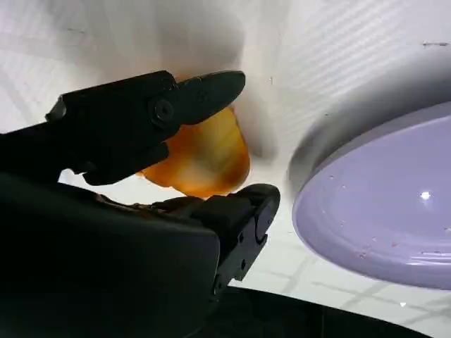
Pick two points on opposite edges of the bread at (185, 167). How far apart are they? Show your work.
True size ≈ 5.9 cm
Edge pixels: (153, 182), (244, 142)
Apparent size = sqrt((244 - 153)^2 + (182 - 142)^2) = 99 px
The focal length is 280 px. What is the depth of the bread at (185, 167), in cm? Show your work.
Depth = focal length * true size / apparent size = 280 * 5.9 / 99 = 16.7 cm
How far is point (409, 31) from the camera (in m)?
0.112
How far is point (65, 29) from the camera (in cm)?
14.9
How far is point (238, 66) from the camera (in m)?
0.142
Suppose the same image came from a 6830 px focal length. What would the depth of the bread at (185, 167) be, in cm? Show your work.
Depth = focal length * true size / apparent size = 6830 * 5.9 / 99 = 407.0 cm
